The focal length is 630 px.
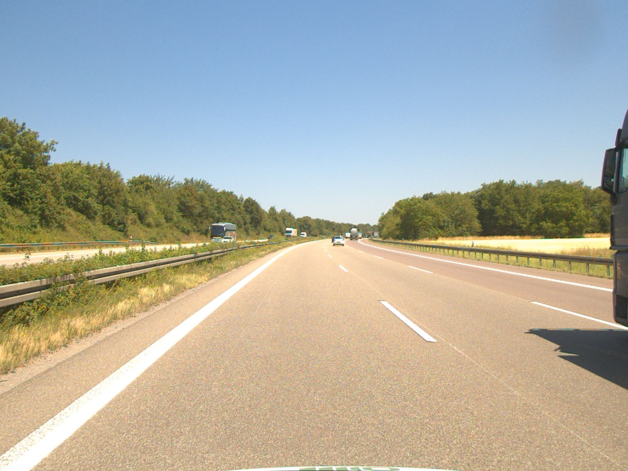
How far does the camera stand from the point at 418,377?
697 centimetres

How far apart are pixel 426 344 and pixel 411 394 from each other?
296 centimetres

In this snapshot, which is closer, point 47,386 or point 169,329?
point 47,386

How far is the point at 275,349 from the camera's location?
858 centimetres

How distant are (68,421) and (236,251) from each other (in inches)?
1452

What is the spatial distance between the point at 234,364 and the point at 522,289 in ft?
43.8

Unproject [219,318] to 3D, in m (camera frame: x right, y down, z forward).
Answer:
(-1.76, 1.46, 11.77)

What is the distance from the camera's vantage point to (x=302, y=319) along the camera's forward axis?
11.6 meters

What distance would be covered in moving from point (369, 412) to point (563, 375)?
2.77 metres

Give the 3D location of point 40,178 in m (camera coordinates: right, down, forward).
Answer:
(-28.36, -5.60, 65.80)

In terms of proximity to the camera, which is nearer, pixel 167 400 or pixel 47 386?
pixel 167 400

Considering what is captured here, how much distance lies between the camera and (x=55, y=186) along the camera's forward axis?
70563 millimetres

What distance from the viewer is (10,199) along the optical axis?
6777 centimetres

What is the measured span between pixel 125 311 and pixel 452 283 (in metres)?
12.1

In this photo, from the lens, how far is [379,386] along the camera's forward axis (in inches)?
257

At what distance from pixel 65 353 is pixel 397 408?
15.8 feet

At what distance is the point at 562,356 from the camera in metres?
8.27

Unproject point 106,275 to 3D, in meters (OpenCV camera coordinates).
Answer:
(-4.70, 0.86, 14.39)

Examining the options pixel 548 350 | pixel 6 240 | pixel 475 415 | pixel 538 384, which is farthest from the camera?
pixel 6 240

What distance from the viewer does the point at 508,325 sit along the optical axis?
36.5 ft

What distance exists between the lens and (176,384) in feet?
21.3

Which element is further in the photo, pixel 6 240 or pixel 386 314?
pixel 6 240

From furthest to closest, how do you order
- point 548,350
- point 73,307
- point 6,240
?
point 6,240 > point 73,307 > point 548,350
